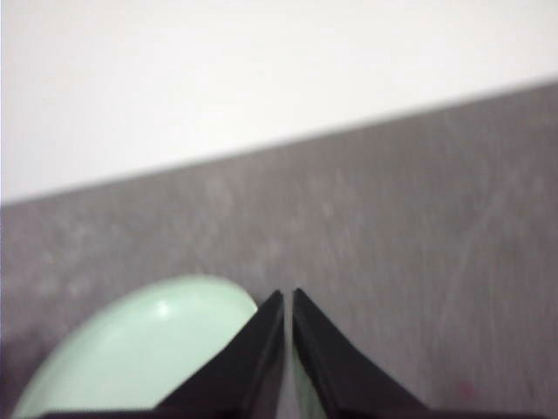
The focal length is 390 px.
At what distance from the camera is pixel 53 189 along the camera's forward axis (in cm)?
82.4

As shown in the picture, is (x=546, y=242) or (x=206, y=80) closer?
(x=546, y=242)

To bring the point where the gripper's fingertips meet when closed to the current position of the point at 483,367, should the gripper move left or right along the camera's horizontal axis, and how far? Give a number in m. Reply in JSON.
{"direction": "right", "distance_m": 0.130}

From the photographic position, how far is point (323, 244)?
43.0 cm

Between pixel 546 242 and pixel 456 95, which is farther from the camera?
pixel 456 95

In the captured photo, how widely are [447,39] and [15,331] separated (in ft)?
2.368

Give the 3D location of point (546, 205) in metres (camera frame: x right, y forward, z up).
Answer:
(0.255, 0.387, 0.003)

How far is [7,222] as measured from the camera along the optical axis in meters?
0.773

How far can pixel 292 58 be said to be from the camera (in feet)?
2.179

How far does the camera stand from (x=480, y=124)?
0.593m

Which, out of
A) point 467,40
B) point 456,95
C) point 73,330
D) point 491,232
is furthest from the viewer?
point 456,95

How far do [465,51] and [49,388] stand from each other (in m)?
0.707

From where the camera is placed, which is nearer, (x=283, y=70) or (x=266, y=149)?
(x=283, y=70)

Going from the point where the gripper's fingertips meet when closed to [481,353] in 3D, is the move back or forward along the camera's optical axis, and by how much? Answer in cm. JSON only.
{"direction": "forward", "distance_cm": 14.7}

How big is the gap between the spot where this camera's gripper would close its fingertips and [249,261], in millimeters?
321

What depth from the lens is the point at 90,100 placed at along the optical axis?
2.370 feet

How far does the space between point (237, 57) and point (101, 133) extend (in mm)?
307

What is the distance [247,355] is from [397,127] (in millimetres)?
642

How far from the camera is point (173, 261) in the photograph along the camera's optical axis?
483 mm

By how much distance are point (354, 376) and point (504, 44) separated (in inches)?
28.10

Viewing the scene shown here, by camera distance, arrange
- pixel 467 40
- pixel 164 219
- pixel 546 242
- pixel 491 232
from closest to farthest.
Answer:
pixel 546 242, pixel 491 232, pixel 164 219, pixel 467 40

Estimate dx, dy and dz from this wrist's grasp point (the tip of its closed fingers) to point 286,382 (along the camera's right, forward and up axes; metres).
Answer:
(-0.001, 0.168, -0.099)

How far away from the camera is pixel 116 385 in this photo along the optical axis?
0.330m

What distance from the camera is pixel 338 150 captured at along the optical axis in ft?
2.132

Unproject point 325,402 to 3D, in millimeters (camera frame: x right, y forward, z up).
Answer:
(7, 73, -36)

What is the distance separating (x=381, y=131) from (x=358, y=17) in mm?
184

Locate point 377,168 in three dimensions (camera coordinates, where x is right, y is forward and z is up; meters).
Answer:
(0.130, 0.554, 0.056)
